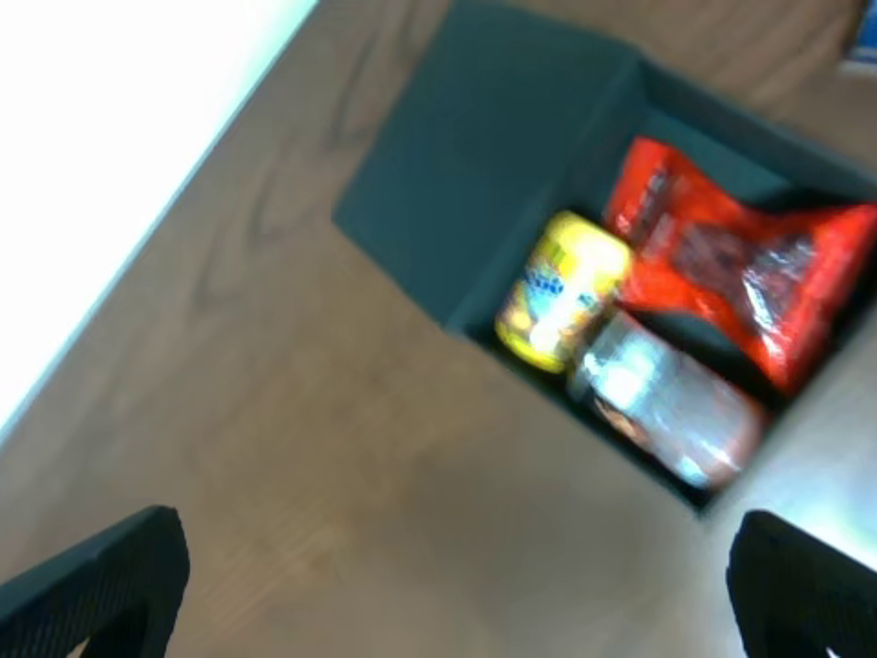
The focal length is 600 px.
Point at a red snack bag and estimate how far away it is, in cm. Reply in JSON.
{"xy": [746, 267], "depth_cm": 33.7}
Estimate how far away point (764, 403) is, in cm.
36.0
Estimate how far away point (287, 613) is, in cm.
51.9
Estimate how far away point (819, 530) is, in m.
0.370
